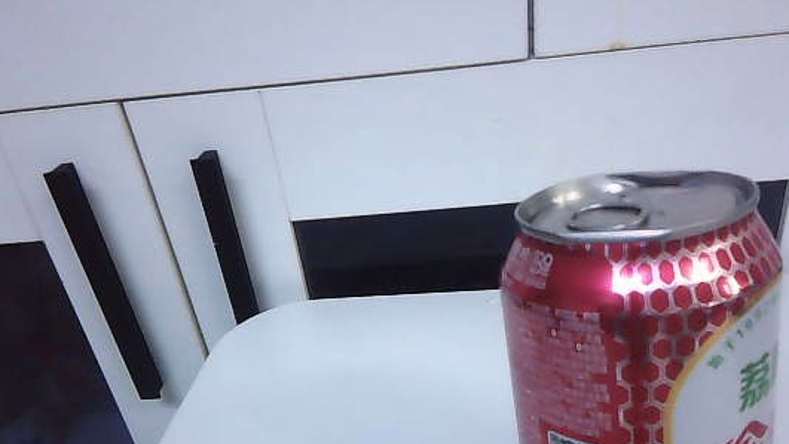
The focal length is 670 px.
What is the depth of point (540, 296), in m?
0.15
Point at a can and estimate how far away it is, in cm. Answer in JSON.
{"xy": [642, 275], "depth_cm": 14.0}
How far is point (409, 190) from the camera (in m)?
0.35
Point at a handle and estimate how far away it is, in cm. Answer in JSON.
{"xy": [64, 184], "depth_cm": 34.9}
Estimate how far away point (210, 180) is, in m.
0.34
